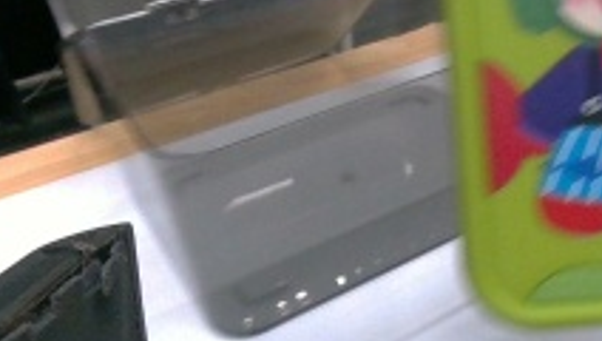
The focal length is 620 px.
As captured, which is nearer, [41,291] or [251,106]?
[41,291]

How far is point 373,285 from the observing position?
0.298m

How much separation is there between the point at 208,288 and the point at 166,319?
0.046 metres

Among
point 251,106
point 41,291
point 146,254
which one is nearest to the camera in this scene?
point 41,291

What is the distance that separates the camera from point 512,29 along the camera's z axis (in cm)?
12.5

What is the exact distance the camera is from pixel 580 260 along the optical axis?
0.412 feet

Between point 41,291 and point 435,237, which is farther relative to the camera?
point 435,237

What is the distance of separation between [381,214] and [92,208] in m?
0.190

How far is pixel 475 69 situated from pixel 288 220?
5.81 inches

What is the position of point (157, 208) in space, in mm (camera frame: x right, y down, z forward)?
(-62, 18, 284)

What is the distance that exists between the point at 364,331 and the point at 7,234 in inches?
8.84

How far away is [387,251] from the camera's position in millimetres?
297

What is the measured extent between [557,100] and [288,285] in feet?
0.586

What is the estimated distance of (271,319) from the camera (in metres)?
0.283

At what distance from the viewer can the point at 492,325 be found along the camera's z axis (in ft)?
0.872

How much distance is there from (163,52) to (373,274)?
7.28 inches

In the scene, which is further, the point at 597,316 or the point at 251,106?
the point at 251,106

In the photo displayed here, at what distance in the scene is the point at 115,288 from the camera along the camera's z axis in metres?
0.078

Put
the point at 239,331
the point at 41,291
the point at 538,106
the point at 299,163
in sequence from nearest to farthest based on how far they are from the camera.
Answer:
the point at 41,291
the point at 538,106
the point at 299,163
the point at 239,331

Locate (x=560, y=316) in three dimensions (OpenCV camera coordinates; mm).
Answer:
(57, 32, 127)

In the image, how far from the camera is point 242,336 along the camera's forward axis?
11.15 inches

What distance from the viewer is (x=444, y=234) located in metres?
0.311

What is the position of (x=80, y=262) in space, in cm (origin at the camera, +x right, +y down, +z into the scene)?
(-2.5, 1.1, 7.5)
